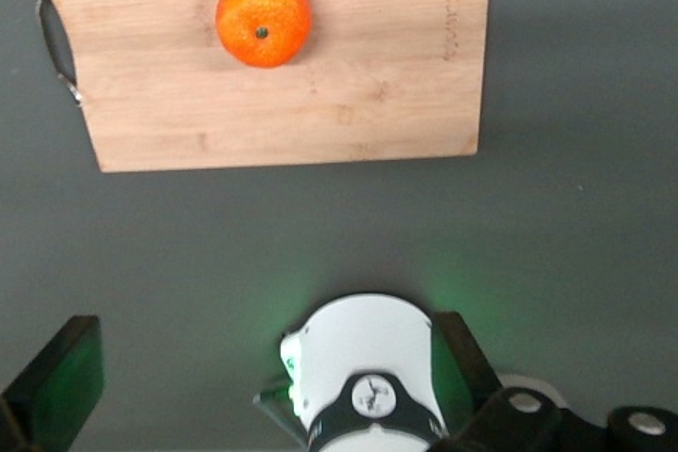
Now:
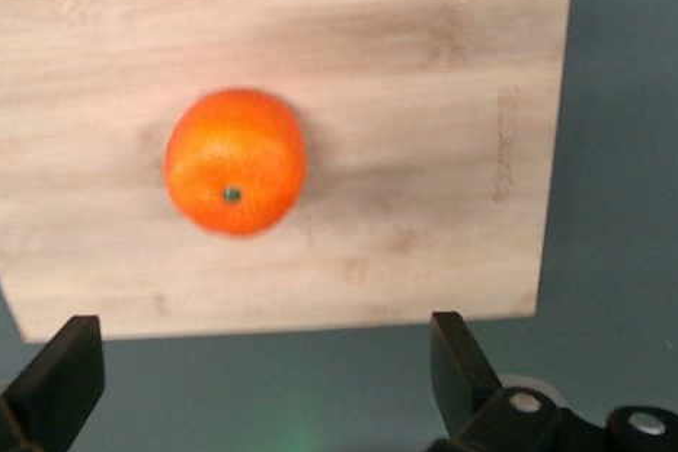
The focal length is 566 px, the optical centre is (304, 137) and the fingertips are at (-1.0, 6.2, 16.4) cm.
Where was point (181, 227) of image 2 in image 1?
[220, 77]
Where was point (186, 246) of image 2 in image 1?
[224, 92]
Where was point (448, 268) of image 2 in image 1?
[412, 114]
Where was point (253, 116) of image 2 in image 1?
out of view
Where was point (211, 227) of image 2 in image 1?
[246, 59]
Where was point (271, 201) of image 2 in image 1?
[287, 39]
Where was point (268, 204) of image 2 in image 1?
[285, 41]
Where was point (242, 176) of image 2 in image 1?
[269, 20]
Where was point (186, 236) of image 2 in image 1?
[224, 84]
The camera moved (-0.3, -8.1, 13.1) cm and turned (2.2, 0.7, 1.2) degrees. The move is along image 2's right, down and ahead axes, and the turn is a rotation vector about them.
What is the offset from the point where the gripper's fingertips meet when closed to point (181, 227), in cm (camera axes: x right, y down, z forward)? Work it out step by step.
Match in image 1: (220, 77)
Lens distortion: small
Corrected for the turn = (220, 77) rotated by (-2.2, -0.7, -1.2) degrees = (212, 101)
Shift in y = 101 − 227 = -126 px
Pixels from centre = 101 − 137 = -36 px
Depth = (focal length × move down − pixels from centre × move ahead) / shift = (566 × (-8.1) − (-36) × 13.1) / (-126) = (-4584.6 − (-471.6)) / (-126) = -4113 / (-126) = 32.6 cm
Right of the camera = (x − centre x) × depth / focal length = (181 − 304) × 32.6 / 566 = -7.1 cm
Down from the camera = (y − centre y) × depth / focal length = (227 − 137) × 32.6 / 566 = 5.2 cm
From the fingertips = (right, down, depth) − fingertips = (-7.1, 5.2, 32.6) − (-1.0, 6.2, 16.4) = (-6.1, -1.0, 16.2) cm
If I closed now, would that point be between the fingertips? no
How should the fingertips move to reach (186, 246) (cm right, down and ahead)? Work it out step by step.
Match in image 1: (224, 92)
Lens distortion: small
Corrected for the turn = (224, 92) rotated by (-2.2, -0.7, -1.2) degrees = (216, 116)
Shift in y = 116 − 246 = -130 px
Pixels from centre = 116 − 137 = -21 px
Depth = (focal length × move down − pixels from centre × move ahead) / shift = (566 × (-8.1) − (-21) × 13.1) / (-130) = (-4584.6 − (-275.1)) / (-130) = -4309.5 / (-130) = 33.1 cm
Right of the camera = (x − centre x) × depth / focal length = (186 − 304) × 33.1 / 566 = -6.9 cm
Down from the camera = (y − centre y) × depth / focal length = (246 − 137) × 33.1 / 566 = 6.4 cm
From the fingertips = (right, down, depth) − fingertips = (-6.9, 6.4, 33.1) − (-1.0, 6.2, 16.4) = (-5.9, 0.2, 16.7) cm
If I closed now, would that point be between the fingertips? no
